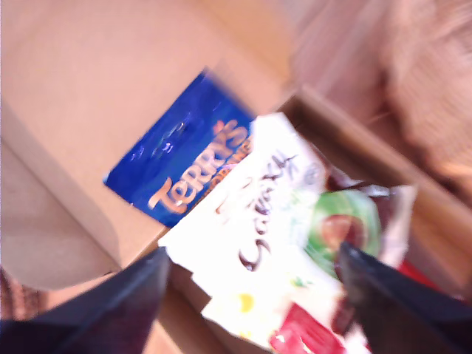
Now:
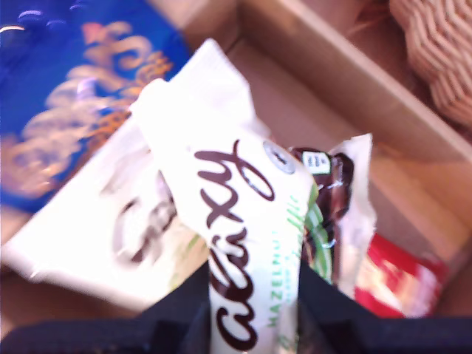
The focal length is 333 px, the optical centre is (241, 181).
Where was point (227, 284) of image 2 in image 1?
moved
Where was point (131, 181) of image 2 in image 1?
[229, 210]
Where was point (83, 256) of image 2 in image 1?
[197, 255]
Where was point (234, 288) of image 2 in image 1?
moved
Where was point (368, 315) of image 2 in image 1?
on the gripper
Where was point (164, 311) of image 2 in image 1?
on the gripper
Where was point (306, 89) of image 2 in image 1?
[346, 158]
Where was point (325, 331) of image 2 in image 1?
on the gripper
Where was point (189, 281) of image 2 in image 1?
on the gripper
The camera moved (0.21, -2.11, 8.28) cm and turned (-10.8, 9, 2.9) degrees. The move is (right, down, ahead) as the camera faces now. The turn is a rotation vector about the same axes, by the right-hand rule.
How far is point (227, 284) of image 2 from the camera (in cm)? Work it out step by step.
Same point in image 1: it moved, so can't triangulate
Depth by eye ≈ 8.2 cm
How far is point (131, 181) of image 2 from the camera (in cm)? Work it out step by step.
Same point in image 1: (229, 210)
Lens distortion: small
Corrected for the turn = (229, 210) rotated by (10.8, -9, -2.9) degrees = (176, 149)
Parallax in x = 176 - 131 = 45 px
Pixels from centre = 176 - 241 = -65 px
Depth = (focal length * move right - pixels from centre * move ahead) / parallax = (333 * 0.21 - (-65) * 8.28) / 45 = (69.93 - (-538.2)) / 45 = 608.13 / 45 = 13.5 cm
